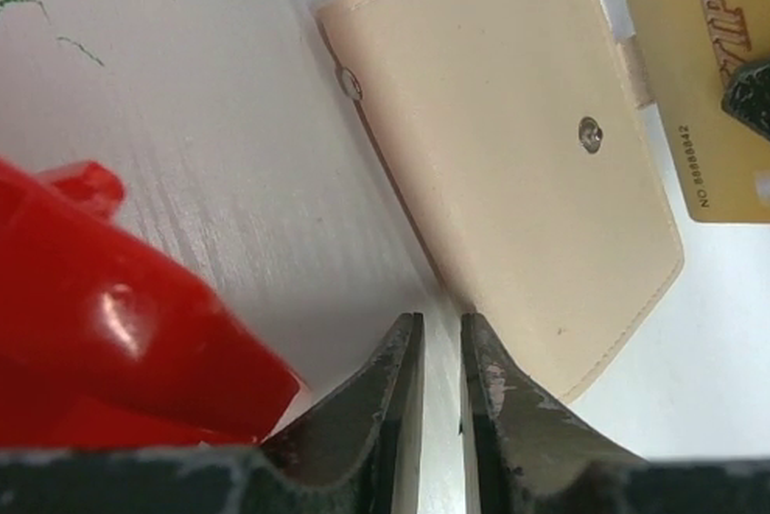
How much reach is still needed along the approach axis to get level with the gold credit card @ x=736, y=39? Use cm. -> 5.7
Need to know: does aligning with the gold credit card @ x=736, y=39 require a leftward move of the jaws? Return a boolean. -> false
